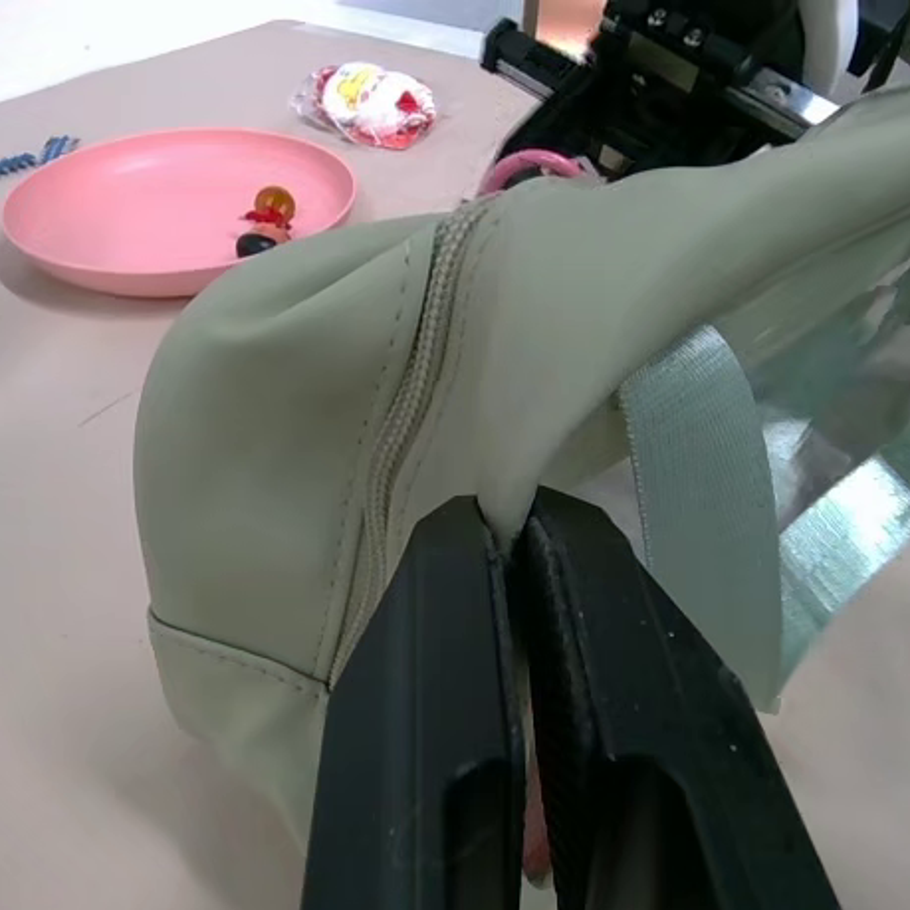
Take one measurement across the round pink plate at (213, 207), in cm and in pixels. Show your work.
Physical size ~ 19.0 cm
Endpoints: (9, 237), (356, 187)
Size in pixels = sqrt((356 - 9)**2 + (237 - 187)**2) = 351 px
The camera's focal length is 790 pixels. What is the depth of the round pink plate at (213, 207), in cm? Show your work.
Depth = focal length * physical size / size in pixels = 790 * 19.0 / 351 = 42.8 cm
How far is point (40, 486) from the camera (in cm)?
29.8
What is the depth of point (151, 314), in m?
0.385
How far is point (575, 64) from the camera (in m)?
0.212
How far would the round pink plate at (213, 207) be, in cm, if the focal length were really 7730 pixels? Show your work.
Depth = focal length * physical size / size in pixels = 7730 * 19.0 / 351 = 418.4 cm
